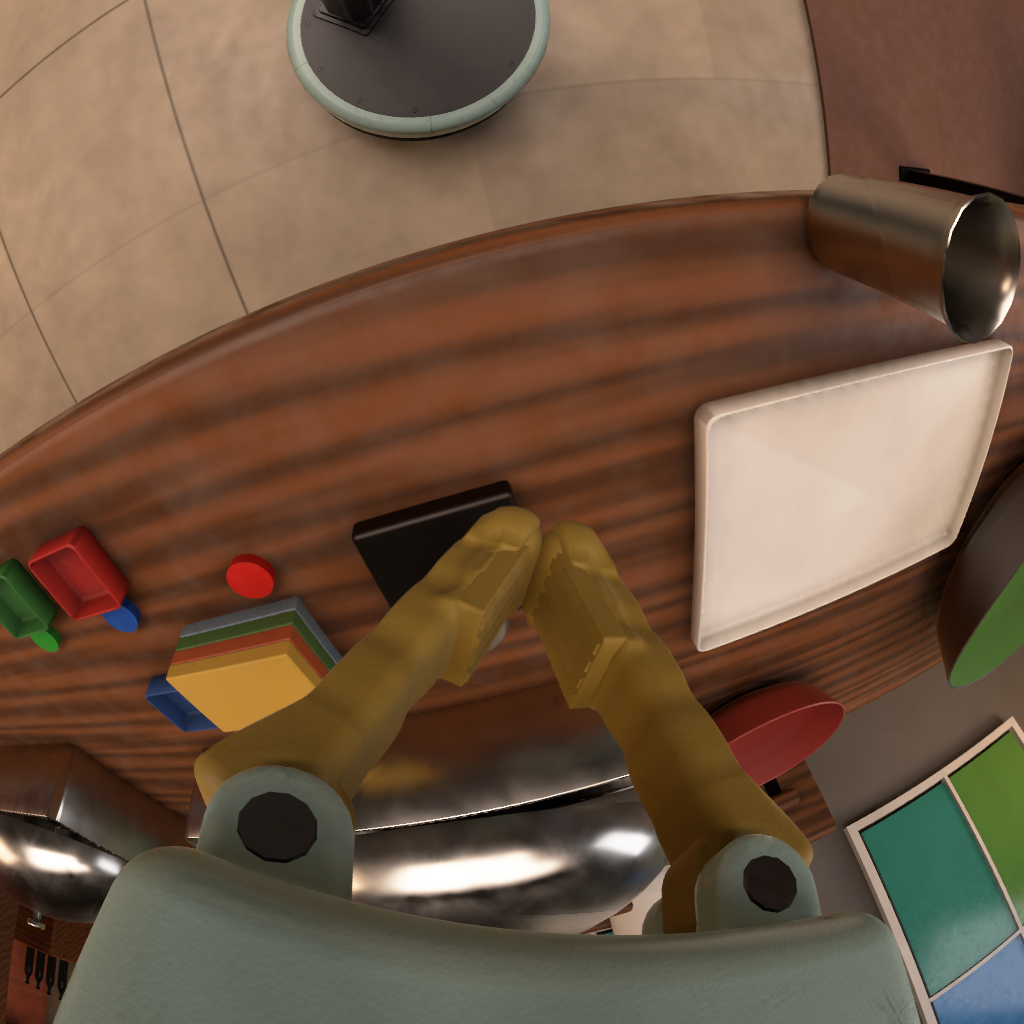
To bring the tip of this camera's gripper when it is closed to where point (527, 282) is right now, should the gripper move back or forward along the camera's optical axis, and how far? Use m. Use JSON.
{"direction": "forward", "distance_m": 0.148}

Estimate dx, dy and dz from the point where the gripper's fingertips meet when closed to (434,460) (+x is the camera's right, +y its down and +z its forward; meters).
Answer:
(-0.058, -0.047, 0.211)

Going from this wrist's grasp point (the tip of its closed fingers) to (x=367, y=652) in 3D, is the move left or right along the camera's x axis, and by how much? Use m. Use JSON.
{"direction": "left", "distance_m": 0.028}

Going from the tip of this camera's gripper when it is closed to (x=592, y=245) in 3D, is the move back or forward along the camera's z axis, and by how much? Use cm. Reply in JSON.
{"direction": "forward", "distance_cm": 13.9}

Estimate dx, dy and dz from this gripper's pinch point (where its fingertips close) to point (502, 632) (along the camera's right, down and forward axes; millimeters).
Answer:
(-12, 71, 212)

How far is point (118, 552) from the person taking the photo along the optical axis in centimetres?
34.2

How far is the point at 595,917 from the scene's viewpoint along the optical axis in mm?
430

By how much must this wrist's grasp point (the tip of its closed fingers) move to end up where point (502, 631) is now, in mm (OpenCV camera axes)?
(-12, 70, 211)

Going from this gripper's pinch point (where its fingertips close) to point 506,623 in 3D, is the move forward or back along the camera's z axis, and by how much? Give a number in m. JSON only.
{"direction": "forward", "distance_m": 0.207}

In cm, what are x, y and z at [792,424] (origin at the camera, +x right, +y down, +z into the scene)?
(22.6, -7.1, 36.8)

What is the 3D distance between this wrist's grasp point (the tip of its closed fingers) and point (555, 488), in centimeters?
24.4

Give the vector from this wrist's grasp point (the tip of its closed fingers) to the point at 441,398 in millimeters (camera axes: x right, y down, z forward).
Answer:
(-50, -85, 185)

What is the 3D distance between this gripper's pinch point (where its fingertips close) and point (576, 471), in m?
0.24

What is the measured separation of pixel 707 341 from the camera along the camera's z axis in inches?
12.68

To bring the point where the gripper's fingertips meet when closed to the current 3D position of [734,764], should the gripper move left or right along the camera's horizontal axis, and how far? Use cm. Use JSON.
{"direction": "right", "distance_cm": 3.2}

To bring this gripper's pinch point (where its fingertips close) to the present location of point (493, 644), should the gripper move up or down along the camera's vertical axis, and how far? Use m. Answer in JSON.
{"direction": "down", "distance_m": 0.081}

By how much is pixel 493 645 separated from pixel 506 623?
0.078 ft

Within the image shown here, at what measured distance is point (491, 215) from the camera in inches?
36.03
